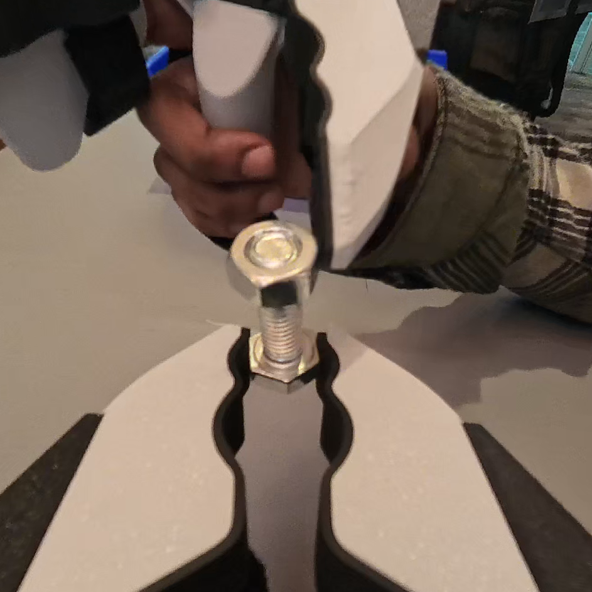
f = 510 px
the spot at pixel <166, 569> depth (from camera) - 0.06 m.
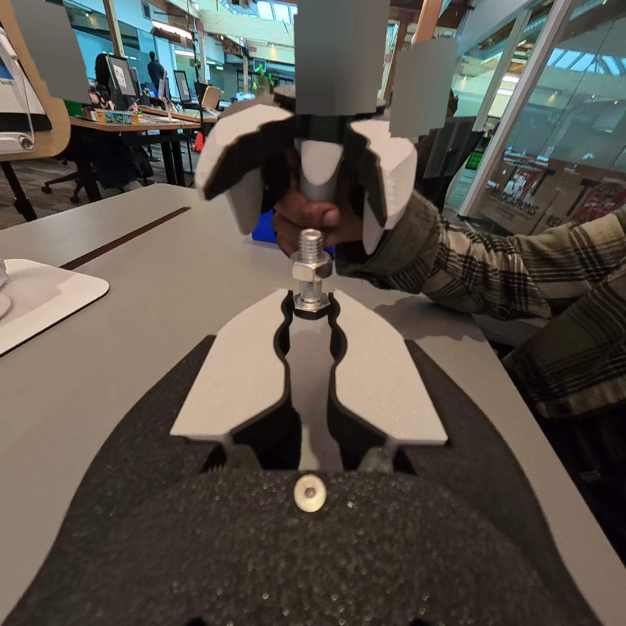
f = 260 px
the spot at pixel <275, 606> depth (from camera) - 0.04 m.
